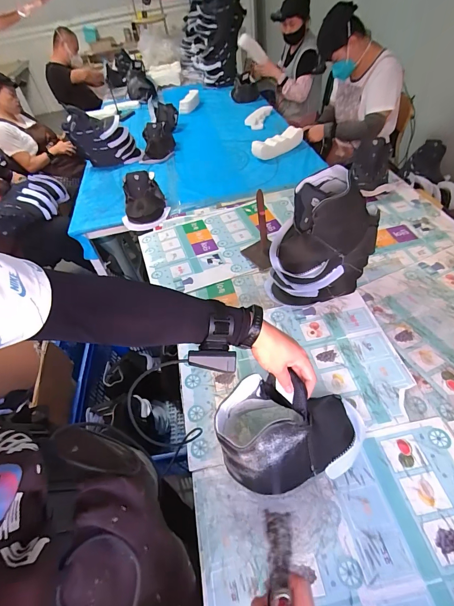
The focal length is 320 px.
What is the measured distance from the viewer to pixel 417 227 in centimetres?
112.7

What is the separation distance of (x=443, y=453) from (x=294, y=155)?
4.876 ft

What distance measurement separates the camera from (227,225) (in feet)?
4.08

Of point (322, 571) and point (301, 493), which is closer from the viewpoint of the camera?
point (322, 571)

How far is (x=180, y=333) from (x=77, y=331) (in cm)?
13.0

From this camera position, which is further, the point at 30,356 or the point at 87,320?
the point at 30,356

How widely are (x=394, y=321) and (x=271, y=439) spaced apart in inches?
21.49

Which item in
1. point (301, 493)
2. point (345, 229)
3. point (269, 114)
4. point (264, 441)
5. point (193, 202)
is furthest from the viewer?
point (269, 114)

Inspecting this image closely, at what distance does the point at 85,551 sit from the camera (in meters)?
0.34

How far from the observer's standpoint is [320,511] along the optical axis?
586mm

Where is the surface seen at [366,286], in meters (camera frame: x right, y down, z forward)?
(0.414, -0.049, 0.945)

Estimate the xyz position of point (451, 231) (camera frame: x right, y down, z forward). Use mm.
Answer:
(763, -244, 1081)

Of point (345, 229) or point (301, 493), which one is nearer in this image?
point (301, 493)

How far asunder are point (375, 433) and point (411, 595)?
0.821 feet

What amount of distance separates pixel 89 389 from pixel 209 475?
0.89 m

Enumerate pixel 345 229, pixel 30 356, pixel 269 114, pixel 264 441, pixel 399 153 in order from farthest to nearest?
pixel 399 153 > pixel 269 114 > pixel 30 356 > pixel 345 229 > pixel 264 441

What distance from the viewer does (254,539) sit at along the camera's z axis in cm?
56.9

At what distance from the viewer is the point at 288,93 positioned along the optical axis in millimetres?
2276

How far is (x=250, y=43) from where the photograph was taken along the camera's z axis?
84.26 inches

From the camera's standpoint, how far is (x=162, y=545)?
0.42 metres

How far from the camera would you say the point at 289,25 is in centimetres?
215.8

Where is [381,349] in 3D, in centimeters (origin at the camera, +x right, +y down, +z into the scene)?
(38.5, 11.6, 79.2)

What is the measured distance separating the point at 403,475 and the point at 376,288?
1.675 feet
